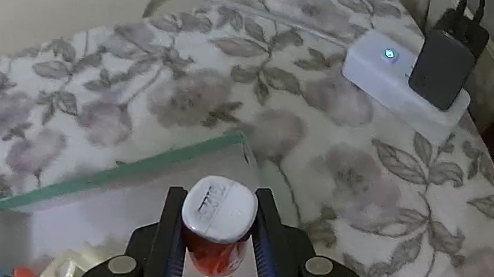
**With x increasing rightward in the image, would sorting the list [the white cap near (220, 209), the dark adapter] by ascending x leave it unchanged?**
yes

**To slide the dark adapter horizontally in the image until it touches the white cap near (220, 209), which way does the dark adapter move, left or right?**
left

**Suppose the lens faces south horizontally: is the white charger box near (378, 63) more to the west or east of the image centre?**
west

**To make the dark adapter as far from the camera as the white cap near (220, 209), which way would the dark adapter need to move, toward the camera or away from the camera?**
toward the camera

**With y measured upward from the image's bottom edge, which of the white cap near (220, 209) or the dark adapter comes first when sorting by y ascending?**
the white cap

